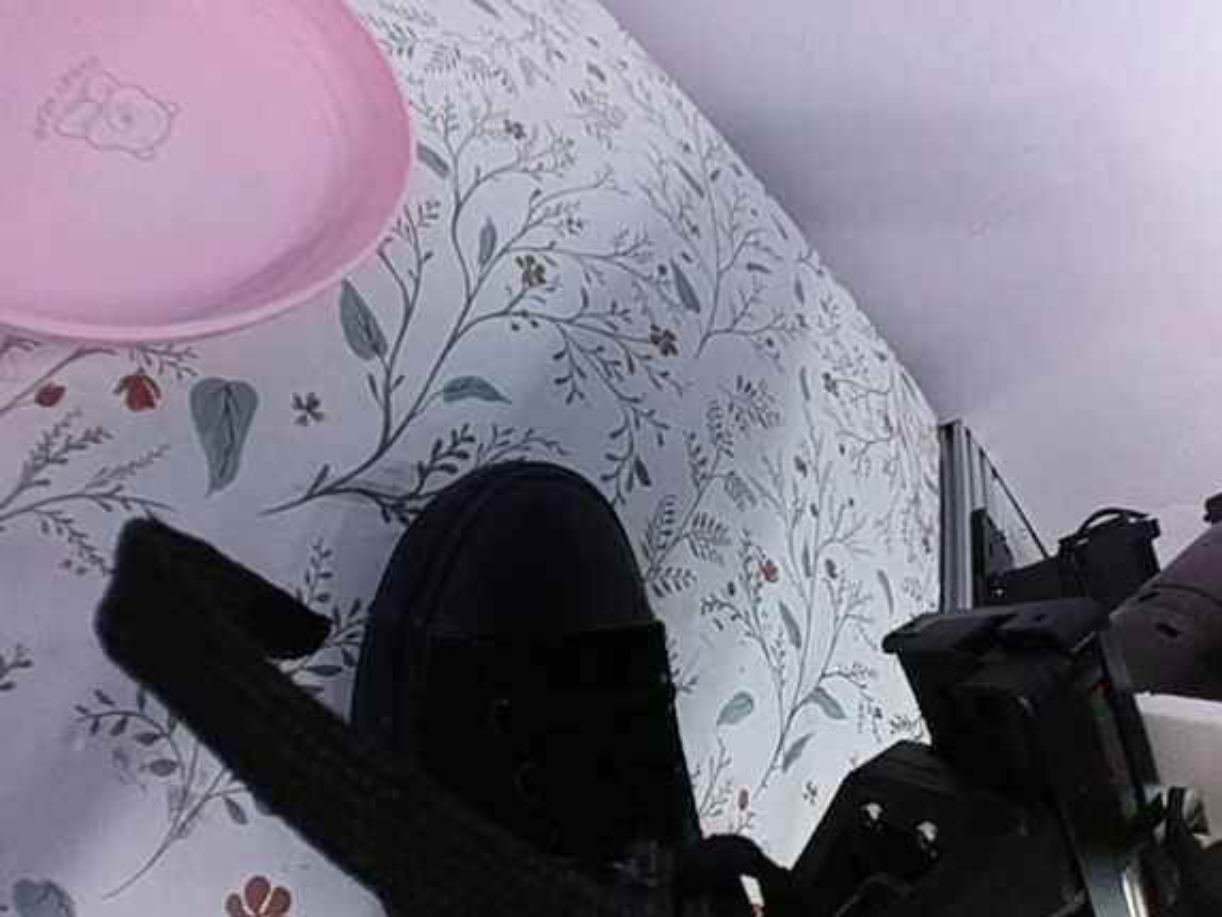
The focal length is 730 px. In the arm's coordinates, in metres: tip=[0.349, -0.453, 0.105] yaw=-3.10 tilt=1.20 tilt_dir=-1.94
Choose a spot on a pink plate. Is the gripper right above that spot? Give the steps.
Pink plate: pixel (205, 154)
Where the gripper would land: (386, 872)
Error right in the image ≈ -0.118 m
Error up in the image ≈ 0.179 m
Image right, in the arm's axes = (cos(yaw), sin(yaw)) = (cos(-3.10), sin(-3.10)) = (-0.999, -0.042)
Image up, in the arm's axes = (-sin(yaw), cos(yaw)) = (0.042, -0.999)
Move = error right × image right + error up × image up = -0.118 × (-0.999, -0.042) + 0.179 × (0.042, -0.999) = (0.125, -0.174) m
Target = tip + move = (0.349, -0.453) + (0.125, -0.174) = (0.474, -0.627) m
Length of the move = √(0.125² + (-0.174)²) = 0.214 m
Lined up (within 0.02 m)? 0.214 ≥ 0.02, so no
